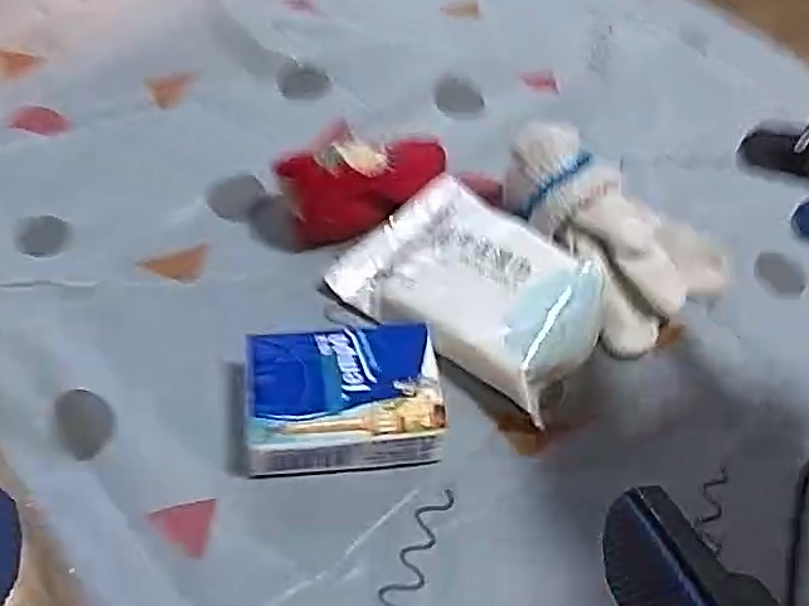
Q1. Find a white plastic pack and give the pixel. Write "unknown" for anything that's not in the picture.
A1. [463, 279]

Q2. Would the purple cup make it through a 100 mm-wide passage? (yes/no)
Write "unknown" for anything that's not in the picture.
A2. unknown

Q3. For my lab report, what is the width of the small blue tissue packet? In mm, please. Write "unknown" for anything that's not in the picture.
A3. 75

